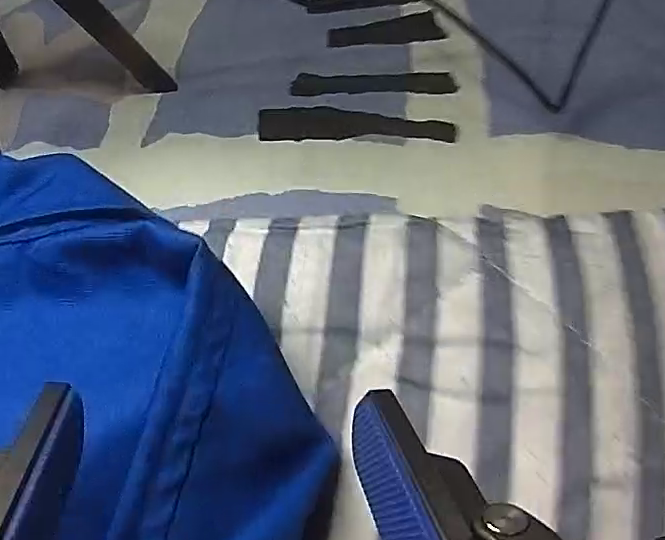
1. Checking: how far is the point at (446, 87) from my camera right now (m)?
0.240 meters.
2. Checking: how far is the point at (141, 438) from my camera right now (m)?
0.120 meters.
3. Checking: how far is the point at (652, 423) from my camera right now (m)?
0.145 meters.
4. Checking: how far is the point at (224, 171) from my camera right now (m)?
0.230 meters.
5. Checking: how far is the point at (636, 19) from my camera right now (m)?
0.249 meters.
